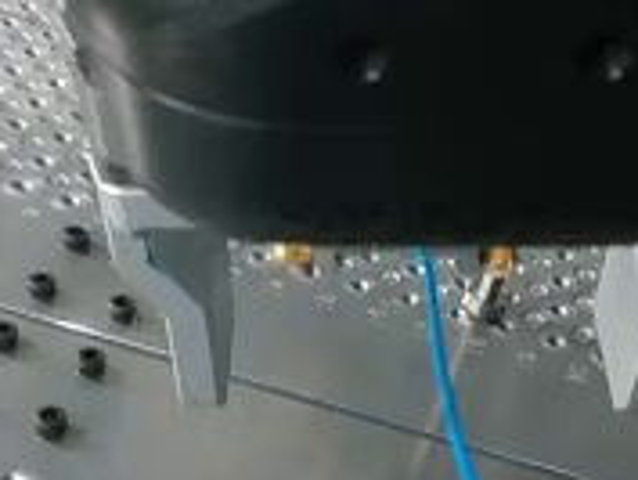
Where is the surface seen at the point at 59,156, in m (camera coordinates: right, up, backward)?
(-0.108, 0.034, -0.463)

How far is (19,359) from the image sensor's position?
0.367 meters

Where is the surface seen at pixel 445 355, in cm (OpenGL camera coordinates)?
(4.7, -4.3, -40.2)

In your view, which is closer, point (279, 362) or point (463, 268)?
point (279, 362)

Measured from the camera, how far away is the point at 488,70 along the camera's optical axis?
79 millimetres

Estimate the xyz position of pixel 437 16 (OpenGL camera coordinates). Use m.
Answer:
(0.008, 0.015, -0.076)

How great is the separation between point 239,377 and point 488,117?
0.999 feet

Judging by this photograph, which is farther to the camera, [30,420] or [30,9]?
[30,9]

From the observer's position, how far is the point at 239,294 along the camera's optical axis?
41.3cm

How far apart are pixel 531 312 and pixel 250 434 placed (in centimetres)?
14.0

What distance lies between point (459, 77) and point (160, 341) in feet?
1.037

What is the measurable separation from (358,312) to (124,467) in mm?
119

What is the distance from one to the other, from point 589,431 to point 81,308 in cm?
18.7

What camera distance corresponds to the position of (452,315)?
16.87 inches

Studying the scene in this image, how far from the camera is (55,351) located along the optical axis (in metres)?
0.372

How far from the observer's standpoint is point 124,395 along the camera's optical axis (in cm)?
36.2

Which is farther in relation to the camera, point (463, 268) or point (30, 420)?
point (463, 268)

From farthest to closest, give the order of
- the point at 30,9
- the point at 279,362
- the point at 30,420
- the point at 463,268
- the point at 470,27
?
1. the point at 30,9
2. the point at 463,268
3. the point at 279,362
4. the point at 30,420
5. the point at 470,27

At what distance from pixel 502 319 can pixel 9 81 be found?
24.5cm

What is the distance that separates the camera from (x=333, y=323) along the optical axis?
411 millimetres

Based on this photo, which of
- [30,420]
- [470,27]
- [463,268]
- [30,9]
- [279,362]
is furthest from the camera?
[30,9]

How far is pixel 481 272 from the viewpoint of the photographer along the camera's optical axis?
0.452 m

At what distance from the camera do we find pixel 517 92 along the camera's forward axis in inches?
3.18
